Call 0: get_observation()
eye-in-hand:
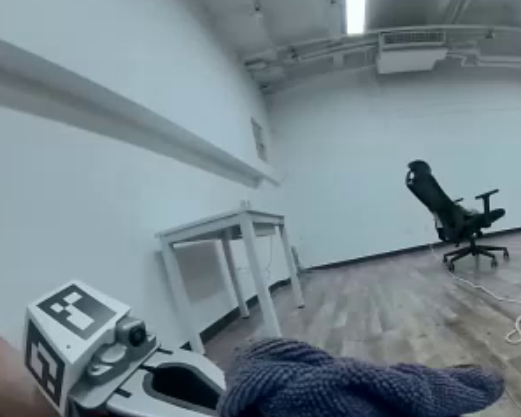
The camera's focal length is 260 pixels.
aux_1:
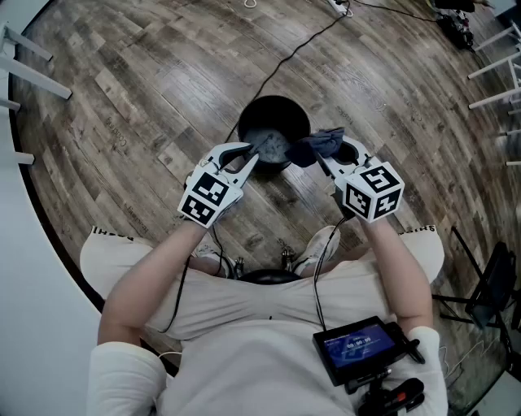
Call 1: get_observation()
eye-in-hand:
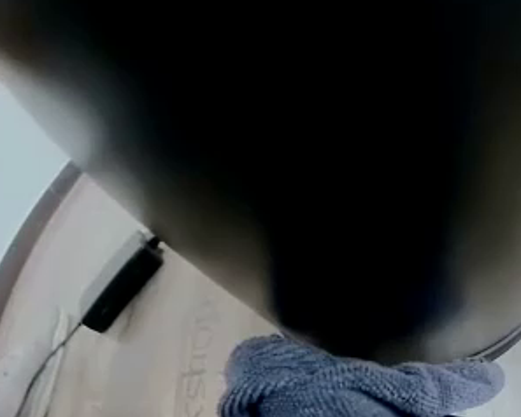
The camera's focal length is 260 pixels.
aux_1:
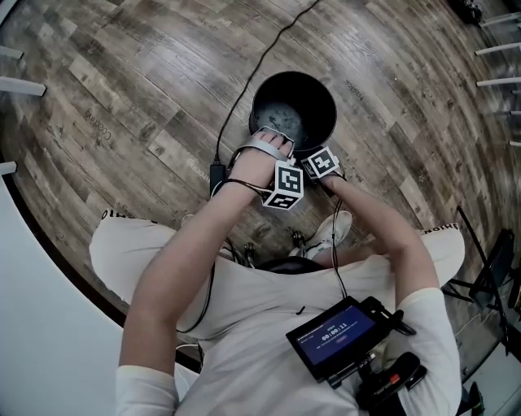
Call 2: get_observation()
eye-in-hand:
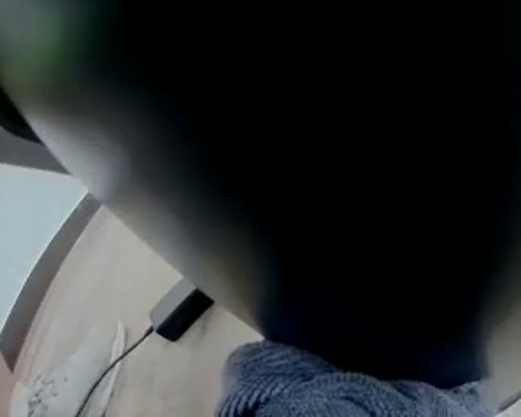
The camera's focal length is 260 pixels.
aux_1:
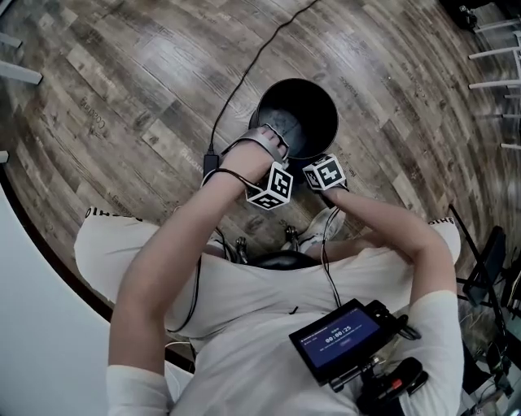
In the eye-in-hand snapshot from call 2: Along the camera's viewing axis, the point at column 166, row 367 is 0.31 m out.
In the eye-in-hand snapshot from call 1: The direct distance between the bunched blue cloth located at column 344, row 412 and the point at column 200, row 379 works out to 0.16 m.
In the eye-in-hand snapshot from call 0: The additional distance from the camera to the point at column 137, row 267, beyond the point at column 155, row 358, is 1.24 m.
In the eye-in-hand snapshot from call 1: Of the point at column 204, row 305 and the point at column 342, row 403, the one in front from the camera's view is the point at column 342, row 403.
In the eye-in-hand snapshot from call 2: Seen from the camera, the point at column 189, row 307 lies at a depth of 0.33 m.
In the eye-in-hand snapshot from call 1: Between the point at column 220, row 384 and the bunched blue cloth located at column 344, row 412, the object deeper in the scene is the point at column 220, row 384.
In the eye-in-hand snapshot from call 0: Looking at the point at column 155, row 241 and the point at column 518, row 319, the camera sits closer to the point at column 518, row 319.
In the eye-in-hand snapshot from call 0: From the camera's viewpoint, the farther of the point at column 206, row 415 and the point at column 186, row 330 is the point at column 186, row 330.
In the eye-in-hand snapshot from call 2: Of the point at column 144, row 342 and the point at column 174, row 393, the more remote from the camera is the point at column 144, row 342.
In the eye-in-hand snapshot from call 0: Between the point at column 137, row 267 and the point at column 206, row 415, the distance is 1.45 m.
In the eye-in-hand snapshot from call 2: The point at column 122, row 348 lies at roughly 0.38 m from the camera.
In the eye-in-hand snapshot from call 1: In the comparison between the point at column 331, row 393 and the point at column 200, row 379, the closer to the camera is the point at column 331, row 393.
